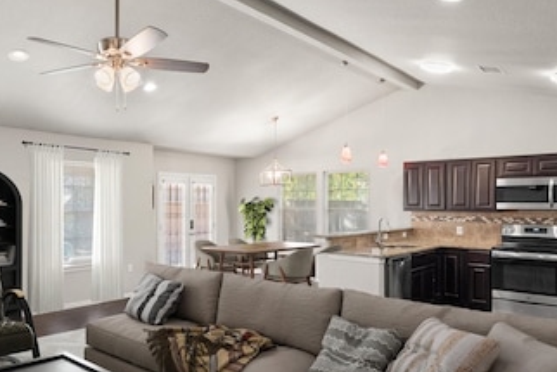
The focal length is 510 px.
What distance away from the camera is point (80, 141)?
21.9ft

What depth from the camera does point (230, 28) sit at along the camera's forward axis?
16.5 ft

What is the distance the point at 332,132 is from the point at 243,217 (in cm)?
226

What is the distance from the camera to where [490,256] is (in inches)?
273

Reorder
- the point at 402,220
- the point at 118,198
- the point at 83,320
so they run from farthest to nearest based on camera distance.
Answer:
the point at 402,220
the point at 118,198
the point at 83,320

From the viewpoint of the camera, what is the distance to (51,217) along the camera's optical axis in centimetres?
612

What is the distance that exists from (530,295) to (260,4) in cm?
468

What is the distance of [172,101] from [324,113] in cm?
301

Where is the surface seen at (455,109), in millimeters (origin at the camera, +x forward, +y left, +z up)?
(7891, -2402, 1051)

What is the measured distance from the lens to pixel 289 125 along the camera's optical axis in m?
8.65

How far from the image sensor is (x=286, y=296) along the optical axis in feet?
11.2

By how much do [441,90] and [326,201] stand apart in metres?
2.49

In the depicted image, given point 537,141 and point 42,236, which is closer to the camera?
point 42,236

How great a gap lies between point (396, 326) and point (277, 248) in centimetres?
418

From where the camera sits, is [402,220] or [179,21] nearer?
[179,21]

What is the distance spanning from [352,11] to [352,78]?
3441 mm

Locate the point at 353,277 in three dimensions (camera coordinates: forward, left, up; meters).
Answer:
(5.96, -0.79, -1.04)

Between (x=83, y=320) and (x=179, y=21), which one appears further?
(x=83, y=320)

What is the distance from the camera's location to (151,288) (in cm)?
394

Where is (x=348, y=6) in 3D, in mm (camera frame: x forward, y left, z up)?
(3953, -469, 1299)

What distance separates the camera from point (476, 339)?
2.43 metres

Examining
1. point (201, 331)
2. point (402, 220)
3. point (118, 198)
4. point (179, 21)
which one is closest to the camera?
point (201, 331)

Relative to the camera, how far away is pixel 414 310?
9.67ft
